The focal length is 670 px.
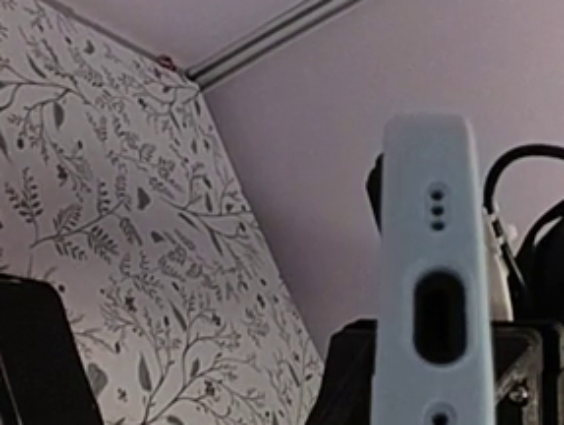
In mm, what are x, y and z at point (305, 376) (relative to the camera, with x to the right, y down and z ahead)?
(24, 191, 768)

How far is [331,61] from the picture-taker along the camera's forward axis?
91.3cm

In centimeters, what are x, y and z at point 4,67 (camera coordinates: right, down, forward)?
(-22.3, -10.7, 49.6)

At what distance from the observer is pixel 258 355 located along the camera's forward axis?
689 mm

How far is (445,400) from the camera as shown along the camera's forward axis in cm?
6.4

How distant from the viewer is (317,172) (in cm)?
90.6

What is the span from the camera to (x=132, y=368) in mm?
481

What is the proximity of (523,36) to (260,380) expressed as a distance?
1.821 ft

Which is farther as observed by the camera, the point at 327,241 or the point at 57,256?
the point at 327,241

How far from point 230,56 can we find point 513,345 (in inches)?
30.50

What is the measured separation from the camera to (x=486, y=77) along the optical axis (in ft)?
2.766

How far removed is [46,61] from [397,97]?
19.18 inches

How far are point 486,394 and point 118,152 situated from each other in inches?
23.09

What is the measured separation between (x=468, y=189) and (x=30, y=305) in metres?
0.367

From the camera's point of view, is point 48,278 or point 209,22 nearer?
point 48,278

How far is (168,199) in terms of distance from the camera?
0.673 meters

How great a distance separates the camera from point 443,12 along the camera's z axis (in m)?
0.866

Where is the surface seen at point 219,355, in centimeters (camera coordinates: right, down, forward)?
(-6.0, 13.2, 61.5)

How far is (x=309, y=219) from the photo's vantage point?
0.903 meters

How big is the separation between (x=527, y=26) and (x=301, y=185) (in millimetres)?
376
